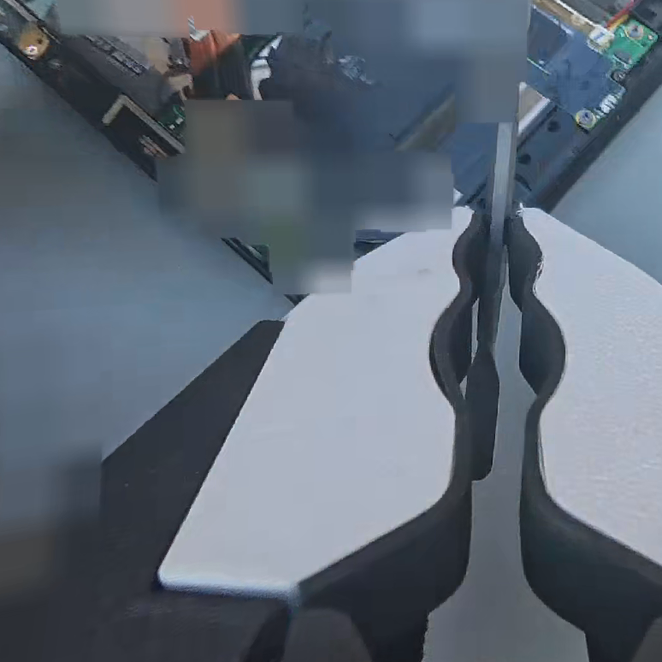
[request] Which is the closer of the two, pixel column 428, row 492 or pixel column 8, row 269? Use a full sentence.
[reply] Checking pixel column 428, row 492 against pixel column 8, row 269, the one with less depth is pixel column 428, row 492.
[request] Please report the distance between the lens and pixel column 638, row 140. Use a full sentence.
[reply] The z-distance from the camera to pixel column 638, row 140 is 21.1 cm.
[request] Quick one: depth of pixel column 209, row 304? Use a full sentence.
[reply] The range from the camera to pixel column 209, row 304 is 23.6 cm.
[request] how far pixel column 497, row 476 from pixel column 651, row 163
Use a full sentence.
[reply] The vector from pixel column 497, row 476 to pixel column 651, row 163 has a length of 11.4 cm.
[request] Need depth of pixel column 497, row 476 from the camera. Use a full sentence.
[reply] From the viewpoint of this photo, pixel column 497, row 476 is 20.1 cm away.
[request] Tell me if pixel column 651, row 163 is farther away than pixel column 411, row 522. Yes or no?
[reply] yes
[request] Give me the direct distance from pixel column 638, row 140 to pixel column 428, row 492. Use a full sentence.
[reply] distance from pixel column 638, row 140 to pixel column 428, row 492 is roughly 18.5 cm
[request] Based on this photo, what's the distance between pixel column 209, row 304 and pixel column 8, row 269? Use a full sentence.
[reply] The vector from pixel column 209, row 304 to pixel column 8, row 269 has a length of 6.9 cm.
